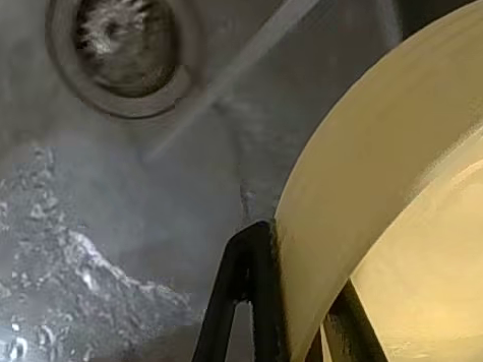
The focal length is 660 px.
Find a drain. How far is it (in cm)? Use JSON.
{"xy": [123, 36], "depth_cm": 49.3}
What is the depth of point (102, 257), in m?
0.484
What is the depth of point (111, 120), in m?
0.488
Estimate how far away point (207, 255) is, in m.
0.514
